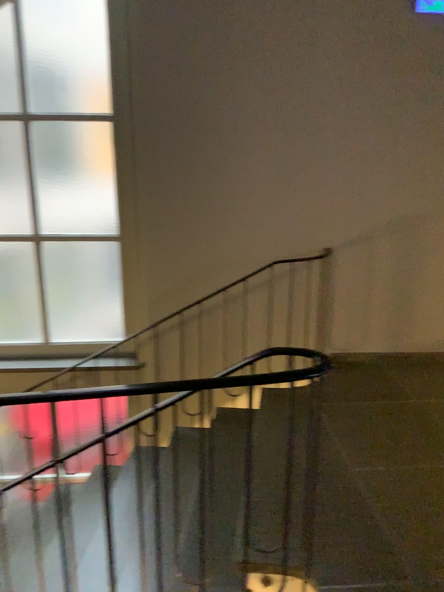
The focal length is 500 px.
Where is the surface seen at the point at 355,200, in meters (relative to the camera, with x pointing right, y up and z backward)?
(0.98, 0.70, -3.67)

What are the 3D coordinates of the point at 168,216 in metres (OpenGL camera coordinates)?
(-0.39, 0.57, -3.63)

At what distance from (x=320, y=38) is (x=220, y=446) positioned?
2.78 m

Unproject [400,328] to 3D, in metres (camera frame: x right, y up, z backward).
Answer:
(1.41, -0.25, -3.96)

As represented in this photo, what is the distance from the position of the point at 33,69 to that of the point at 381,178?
2609 millimetres

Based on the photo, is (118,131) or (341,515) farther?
(118,131)

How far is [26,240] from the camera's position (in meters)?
3.83

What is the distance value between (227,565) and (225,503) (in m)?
0.40

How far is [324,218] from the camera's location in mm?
3697

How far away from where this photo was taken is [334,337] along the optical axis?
12.9 feet

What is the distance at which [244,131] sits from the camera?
11.5 ft

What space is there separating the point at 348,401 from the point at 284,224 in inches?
52.6

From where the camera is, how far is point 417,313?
3.93 metres

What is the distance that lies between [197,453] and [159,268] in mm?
1347

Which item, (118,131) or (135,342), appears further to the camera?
(135,342)

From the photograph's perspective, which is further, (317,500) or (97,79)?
(97,79)

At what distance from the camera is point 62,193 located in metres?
3.77

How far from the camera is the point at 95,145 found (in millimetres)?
3707

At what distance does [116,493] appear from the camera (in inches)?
123

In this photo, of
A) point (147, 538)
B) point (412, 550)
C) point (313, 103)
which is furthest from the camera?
point (313, 103)

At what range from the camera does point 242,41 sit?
11.0 feet

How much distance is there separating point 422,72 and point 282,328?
6.76 ft

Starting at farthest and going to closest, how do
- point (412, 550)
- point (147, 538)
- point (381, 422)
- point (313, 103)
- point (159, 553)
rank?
point (313, 103), point (381, 422), point (147, 538), point (159, 553), point (412, 550)
